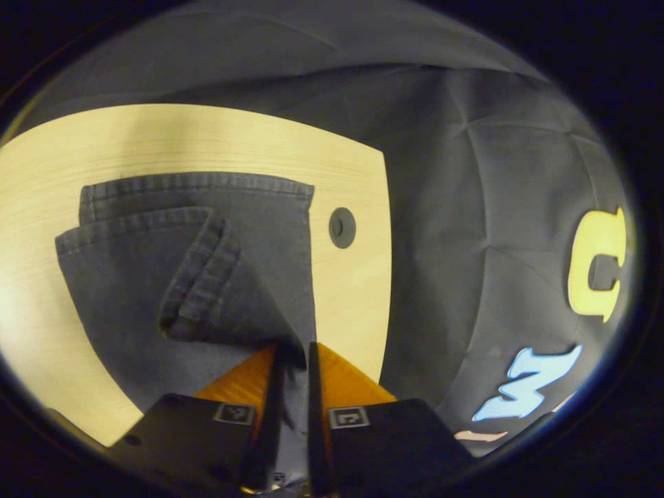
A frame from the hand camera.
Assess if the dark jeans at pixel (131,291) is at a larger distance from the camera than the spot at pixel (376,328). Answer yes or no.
no
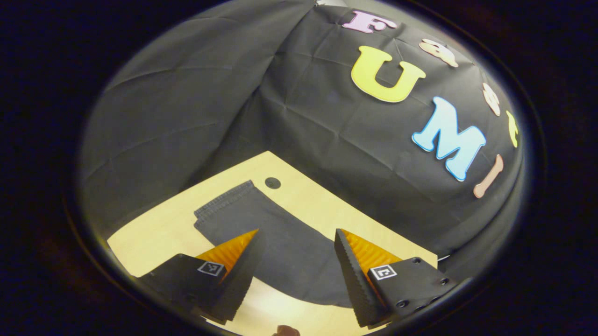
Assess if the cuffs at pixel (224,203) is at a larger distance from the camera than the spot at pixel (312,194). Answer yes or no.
no
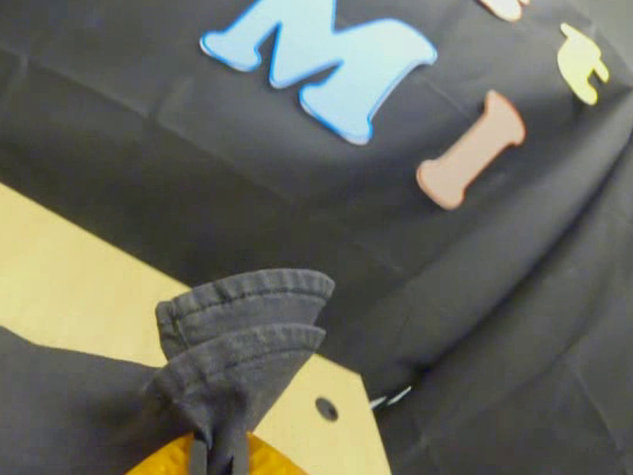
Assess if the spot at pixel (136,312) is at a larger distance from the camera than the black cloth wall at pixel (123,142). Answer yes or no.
no
